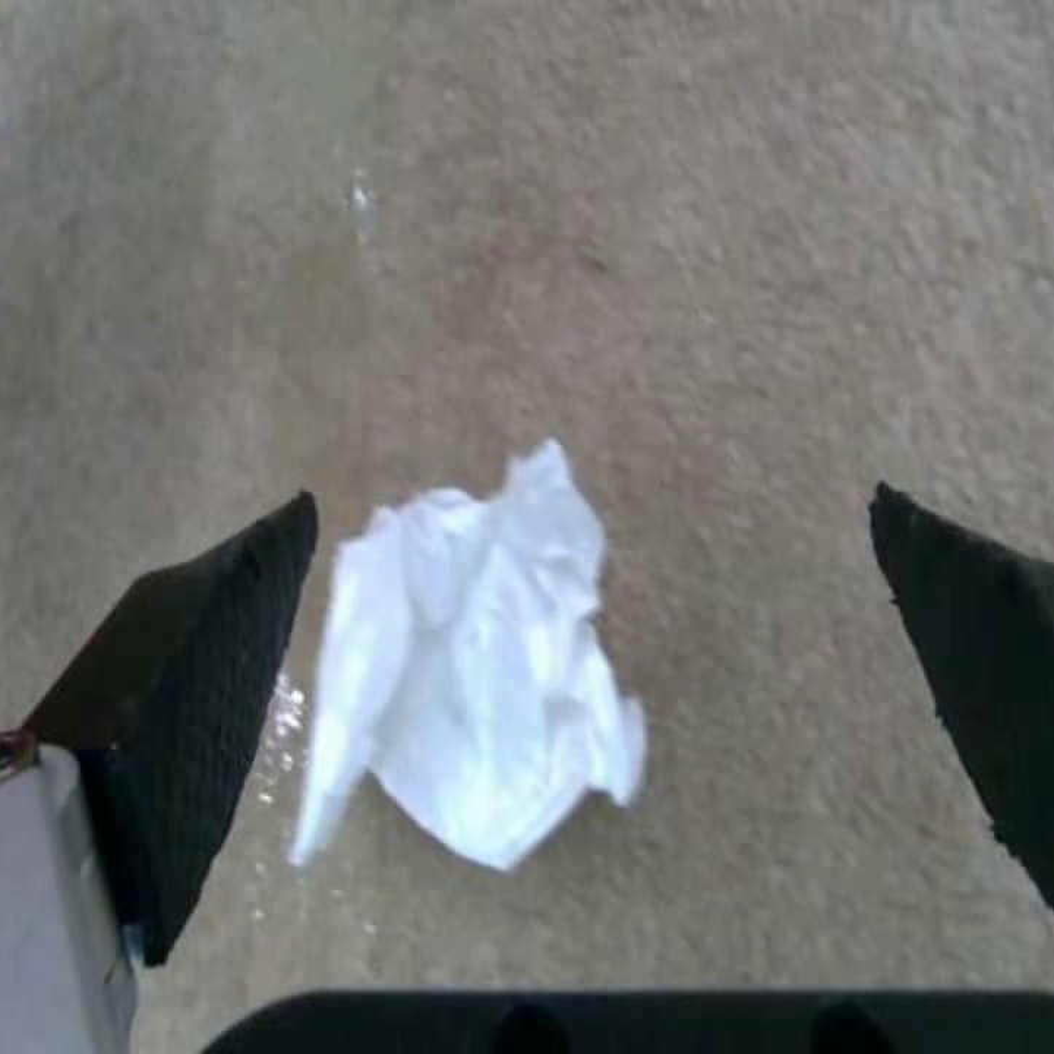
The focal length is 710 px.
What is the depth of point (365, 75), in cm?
24.6
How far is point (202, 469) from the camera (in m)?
0.242
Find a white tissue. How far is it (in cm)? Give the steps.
Position in the image: (466, 682)
Endpoints: (321, 651), (603, 655)
Apparent size = √((603 - 321)² + (655 - 651)²) = 282 px
Real size ≈ 6.7 cm
Depth = focal length × real size / apparent size = 710 × 6.7 / 282 = 16.9 cm
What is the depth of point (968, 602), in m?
0.098
